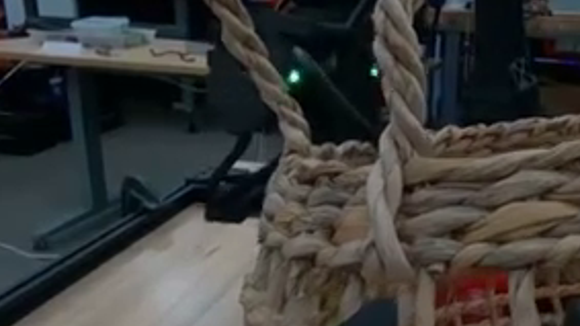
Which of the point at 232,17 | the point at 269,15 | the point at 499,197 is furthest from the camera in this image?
the point at 269,15

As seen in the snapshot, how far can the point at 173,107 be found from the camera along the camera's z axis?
412.3cm

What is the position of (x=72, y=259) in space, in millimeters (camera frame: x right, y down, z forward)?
(-188, 87, 635)

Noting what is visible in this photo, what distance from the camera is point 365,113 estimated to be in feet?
1.585

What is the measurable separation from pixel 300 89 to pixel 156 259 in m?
0.302

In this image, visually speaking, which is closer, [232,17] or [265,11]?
[232,17]

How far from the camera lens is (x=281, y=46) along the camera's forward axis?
1.412ft

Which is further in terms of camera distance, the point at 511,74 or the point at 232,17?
the point at 511,74

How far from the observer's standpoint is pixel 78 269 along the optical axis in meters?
0.635

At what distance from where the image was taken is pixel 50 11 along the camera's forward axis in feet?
13.512

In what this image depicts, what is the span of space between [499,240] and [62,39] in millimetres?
2913

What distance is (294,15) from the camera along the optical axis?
0.492m

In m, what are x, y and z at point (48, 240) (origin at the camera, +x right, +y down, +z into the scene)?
(-0.970, 0.330, 2.974)

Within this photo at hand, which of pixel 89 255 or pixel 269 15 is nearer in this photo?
pixel 269 15

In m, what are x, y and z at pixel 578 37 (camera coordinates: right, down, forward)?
(0.865, -0.383, 1.904)

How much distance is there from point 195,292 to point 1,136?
3.803m

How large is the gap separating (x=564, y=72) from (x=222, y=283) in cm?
233.7

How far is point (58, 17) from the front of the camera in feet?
13.468

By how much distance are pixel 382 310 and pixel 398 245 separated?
0.059 meters

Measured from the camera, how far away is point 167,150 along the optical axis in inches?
150.95

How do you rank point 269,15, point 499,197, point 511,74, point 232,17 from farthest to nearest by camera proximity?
1. point 511,74
2. point 269,15
3. point 232,17
4. point 499,197

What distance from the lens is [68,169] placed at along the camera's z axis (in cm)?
396.2

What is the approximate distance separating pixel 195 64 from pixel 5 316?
187.4 cm
